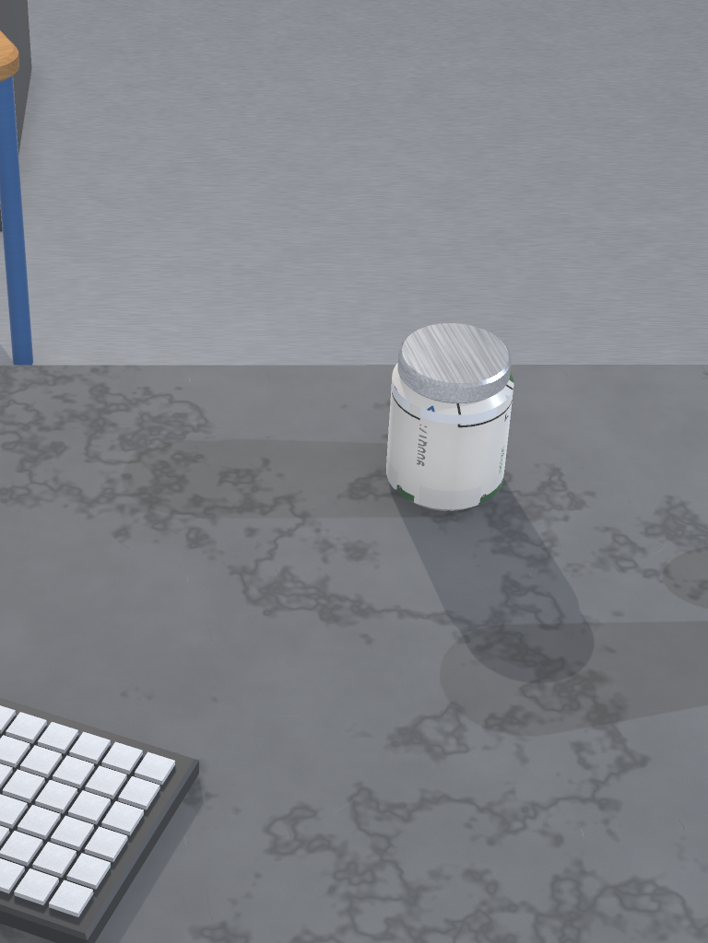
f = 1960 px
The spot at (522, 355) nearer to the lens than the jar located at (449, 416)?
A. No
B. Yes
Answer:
A. No
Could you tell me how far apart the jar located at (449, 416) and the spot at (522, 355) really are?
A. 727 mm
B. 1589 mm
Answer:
B. 1589 mm
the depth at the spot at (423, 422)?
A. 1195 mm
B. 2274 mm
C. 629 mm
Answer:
A. 1195 mm
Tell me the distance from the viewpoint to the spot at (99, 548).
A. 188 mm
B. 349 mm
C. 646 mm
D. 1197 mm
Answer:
D. 1197 mm
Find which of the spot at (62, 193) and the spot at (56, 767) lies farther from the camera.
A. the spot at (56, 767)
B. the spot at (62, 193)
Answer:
B. the spot at (62, 193)
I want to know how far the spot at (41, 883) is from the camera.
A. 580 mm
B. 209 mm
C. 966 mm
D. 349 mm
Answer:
C. 966 mm
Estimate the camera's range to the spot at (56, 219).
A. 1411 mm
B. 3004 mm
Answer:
B. 3004 mm
